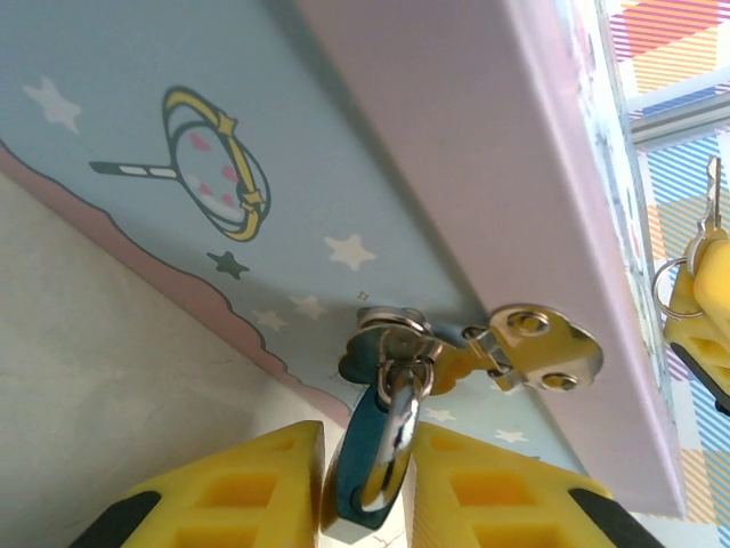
Estimate the camera's range to the hasp at 536,348. (in inches)
Answer not visible if you can't see it.

2.5

Guess how far the teal-blue padlock at 356,457 is from the lens. (in inches)
Answer not visible if you can't see it.

2.9

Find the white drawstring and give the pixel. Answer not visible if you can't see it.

not visible

